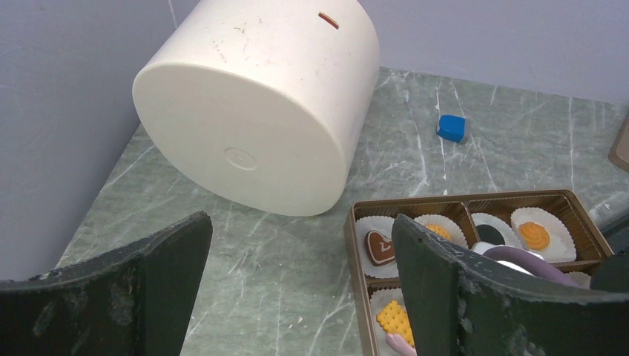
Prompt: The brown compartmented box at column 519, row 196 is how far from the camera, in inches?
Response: 17.4 inches.

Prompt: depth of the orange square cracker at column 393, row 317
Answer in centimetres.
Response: 37.0 centimetres.

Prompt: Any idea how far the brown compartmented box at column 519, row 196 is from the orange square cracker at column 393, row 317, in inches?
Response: 9.7 inches.

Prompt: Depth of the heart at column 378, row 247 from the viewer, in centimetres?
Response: 42.1 centimetres.

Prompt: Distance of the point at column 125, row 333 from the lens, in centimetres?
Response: 8.2 centimetres.

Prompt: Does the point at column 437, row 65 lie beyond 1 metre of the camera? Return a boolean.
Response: False

